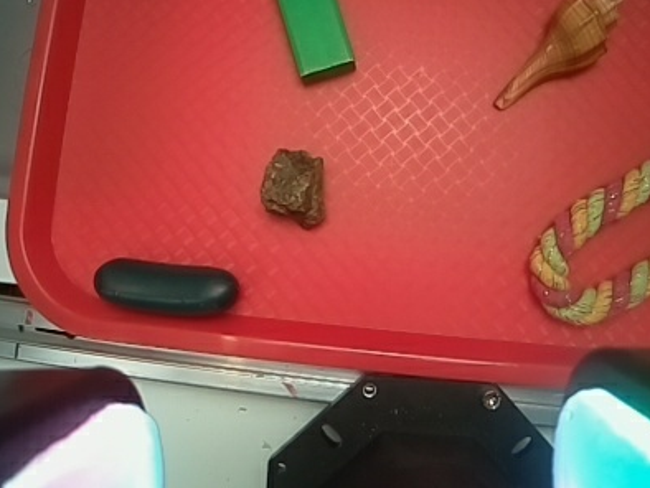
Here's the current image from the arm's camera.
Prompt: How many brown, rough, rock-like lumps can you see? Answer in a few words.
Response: Just one

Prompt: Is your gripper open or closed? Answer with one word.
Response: Open

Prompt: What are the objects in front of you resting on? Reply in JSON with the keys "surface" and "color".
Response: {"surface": "tray", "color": "red"}

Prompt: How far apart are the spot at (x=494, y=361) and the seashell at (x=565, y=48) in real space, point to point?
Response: 159 mm

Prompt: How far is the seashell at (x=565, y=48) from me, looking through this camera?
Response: 259 mm

